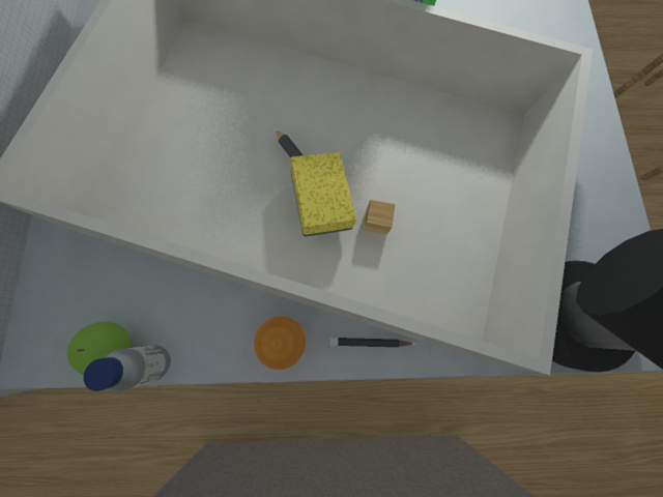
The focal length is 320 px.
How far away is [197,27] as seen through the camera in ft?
1.744

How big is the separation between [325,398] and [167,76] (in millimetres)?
1124

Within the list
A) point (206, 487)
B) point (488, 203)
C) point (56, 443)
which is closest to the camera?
point (488, 203)

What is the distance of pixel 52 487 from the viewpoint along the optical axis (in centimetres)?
111.5

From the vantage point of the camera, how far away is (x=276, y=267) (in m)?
0.439

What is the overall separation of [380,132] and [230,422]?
116.5 centimetres

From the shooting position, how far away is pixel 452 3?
0.565 meters

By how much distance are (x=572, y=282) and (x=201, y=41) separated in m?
0.660

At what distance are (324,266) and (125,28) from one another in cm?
41.5

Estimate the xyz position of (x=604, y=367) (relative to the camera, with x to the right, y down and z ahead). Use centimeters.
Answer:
(33.3, 14.5, 39.0)

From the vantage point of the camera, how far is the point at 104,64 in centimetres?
41.1

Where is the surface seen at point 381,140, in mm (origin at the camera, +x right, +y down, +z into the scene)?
(77, -167, 491)

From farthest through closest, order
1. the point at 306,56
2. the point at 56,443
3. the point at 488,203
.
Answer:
the point at 56,443 → the point at 306,56 → the point at 488,203

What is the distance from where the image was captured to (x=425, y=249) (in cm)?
45.2

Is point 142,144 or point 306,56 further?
point 306,56

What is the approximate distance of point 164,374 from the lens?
15.74 inches

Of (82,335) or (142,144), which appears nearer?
(82,335)

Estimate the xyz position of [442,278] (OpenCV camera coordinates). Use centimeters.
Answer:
(15.4, 4.1, 44.3)

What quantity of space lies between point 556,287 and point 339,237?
10.18 inches

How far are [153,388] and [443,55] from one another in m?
1.374

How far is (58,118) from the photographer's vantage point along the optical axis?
0.374 metres

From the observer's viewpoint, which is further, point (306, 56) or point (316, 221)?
point (306, 56)

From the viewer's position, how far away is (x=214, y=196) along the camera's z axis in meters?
0.461
